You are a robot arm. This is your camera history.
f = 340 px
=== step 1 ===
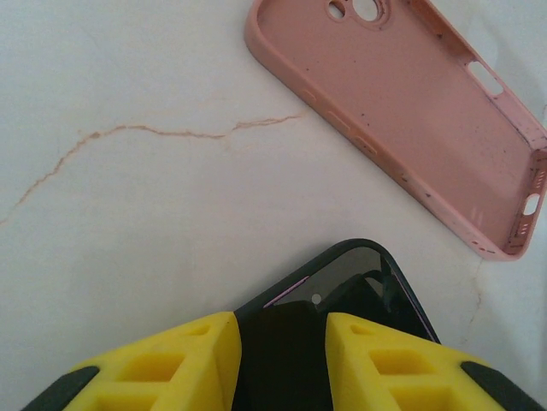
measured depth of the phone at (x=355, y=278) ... 0.109 metres
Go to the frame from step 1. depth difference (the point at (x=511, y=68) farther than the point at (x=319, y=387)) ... 0.077 metres
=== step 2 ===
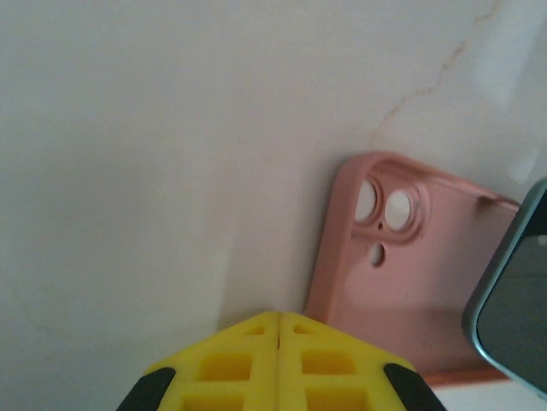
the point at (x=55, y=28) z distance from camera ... 0.069 metres
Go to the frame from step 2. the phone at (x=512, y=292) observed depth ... 0.112 metres
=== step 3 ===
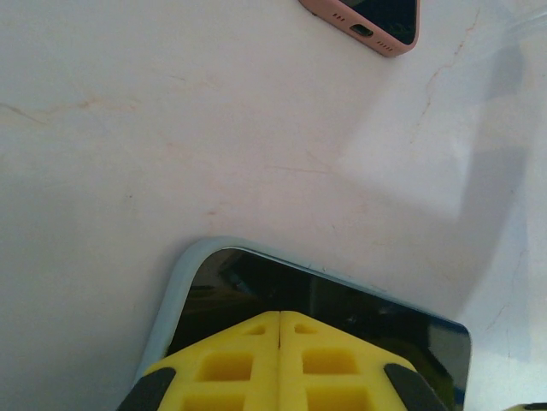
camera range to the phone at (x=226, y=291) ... 0.094 metres
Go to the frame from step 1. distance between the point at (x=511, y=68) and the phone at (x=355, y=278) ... 0.155 metres
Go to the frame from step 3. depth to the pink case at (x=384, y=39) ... 0.145 metres
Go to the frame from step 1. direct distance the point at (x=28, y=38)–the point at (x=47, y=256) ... 0.063 metres
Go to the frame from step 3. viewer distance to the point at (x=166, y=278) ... 0.090 metres
